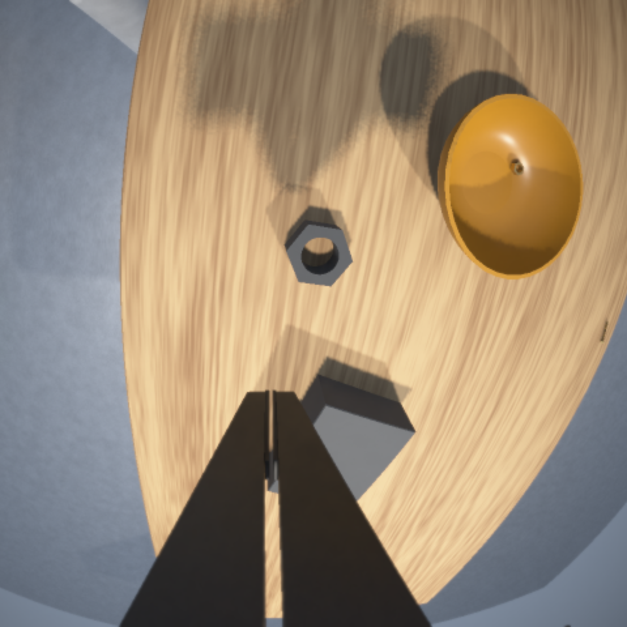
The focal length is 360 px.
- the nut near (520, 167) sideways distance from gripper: Right: 19.1 centimetres.
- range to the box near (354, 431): 26.1 centimetres.
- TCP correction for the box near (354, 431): Right: 6.2 centimetres / down: 11.0 centimetres.
